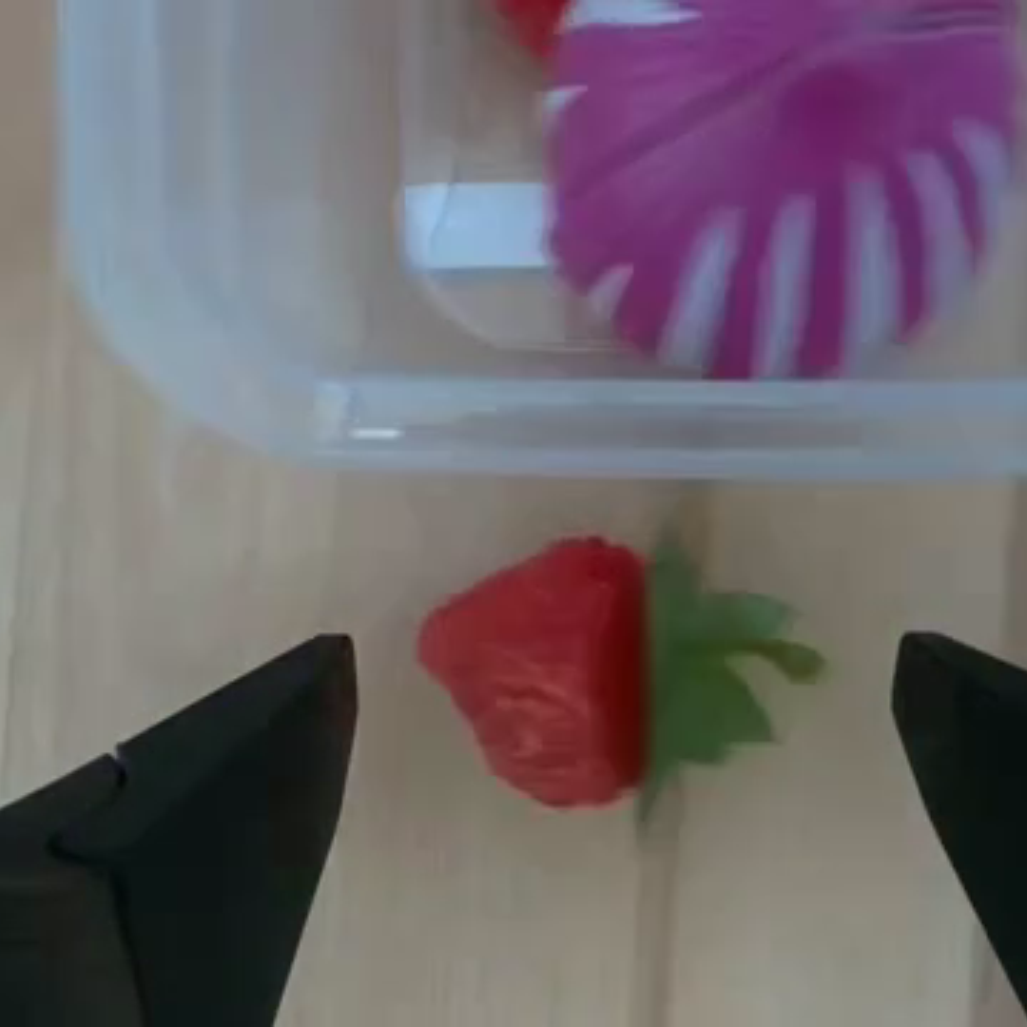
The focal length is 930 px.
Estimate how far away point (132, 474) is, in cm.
13.5
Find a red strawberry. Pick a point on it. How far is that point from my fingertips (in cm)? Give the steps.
Where the fingertips would meet: at (635, 683), depth ≈ 11.0 cm
Red strawberry: at (532, 640), depth ≈ 10.9 cm
Forward = object depth - fingertip depth = 10.9 - 11.0 = -0.1 cm
Right of the fingertips ≈ -1.2 cm
Down from the fingertips ≈ -0.5 cm
Total distance = sqrt(forward^2 + right^2 + down^2) = sqrt((-0.1)^2 + (-1.2)^2 + (-0.5)^2) = 1.3 cm
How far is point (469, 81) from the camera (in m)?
0.132
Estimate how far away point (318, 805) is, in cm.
9.3
